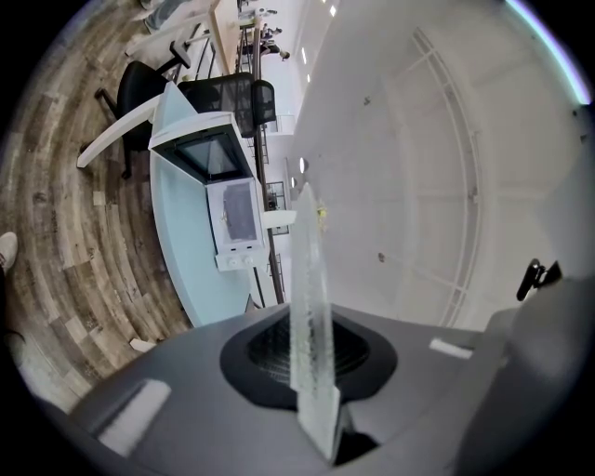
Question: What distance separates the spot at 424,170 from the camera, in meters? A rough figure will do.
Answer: About 1.8 m.

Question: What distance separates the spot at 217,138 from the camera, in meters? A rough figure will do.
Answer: About 0.3 m.

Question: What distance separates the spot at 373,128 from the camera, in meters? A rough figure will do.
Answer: About 2.5 m.

